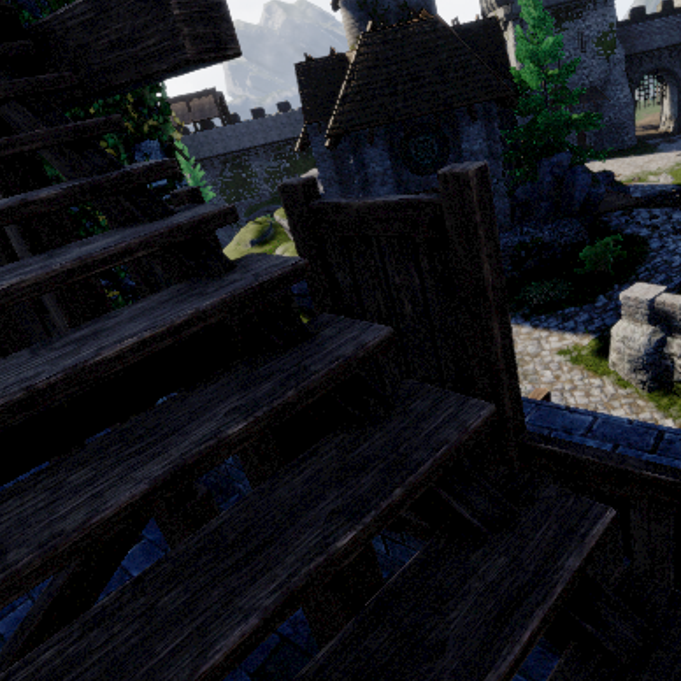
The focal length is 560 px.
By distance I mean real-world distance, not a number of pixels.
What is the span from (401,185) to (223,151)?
145 feet

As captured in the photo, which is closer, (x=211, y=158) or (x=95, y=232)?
(x=95, y=232)

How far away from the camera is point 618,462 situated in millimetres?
2141

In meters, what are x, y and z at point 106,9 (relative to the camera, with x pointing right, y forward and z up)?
(-1.00, 2.58, 1.45)

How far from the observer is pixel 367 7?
3060 cm

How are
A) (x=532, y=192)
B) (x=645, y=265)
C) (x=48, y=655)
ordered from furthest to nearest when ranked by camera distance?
(x=532, y=192)
(x=645, y=265)
(x=48, y=655)

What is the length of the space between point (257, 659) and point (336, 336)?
2857 millimetres

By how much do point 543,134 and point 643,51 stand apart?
43.5 m

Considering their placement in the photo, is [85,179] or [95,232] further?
[95,232]

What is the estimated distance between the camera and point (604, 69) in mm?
52399

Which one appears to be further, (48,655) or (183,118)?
(183,118)

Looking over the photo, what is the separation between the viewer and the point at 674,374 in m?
15.6

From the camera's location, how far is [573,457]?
227 centimetres

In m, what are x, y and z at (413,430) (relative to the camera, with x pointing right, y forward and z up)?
(0.20, 1.46, -0.24)

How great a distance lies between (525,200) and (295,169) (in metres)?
42.9

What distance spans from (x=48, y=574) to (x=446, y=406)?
0.96 m

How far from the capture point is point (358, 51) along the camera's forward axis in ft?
70.8

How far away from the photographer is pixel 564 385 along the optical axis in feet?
57.3

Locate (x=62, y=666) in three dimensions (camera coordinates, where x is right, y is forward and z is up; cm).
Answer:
(-50, 111, -60)

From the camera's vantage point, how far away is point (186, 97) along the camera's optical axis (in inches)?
2432

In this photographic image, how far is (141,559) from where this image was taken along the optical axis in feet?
15.9

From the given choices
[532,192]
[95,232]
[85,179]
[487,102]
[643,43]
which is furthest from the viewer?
[643,43]

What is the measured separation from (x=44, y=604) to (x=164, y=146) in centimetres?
816
